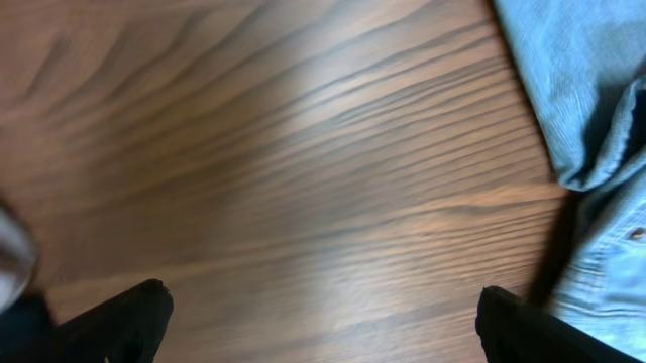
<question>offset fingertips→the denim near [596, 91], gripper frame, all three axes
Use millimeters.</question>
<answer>Right 158 mm, up 37 mm and forward 122 mm</answer>
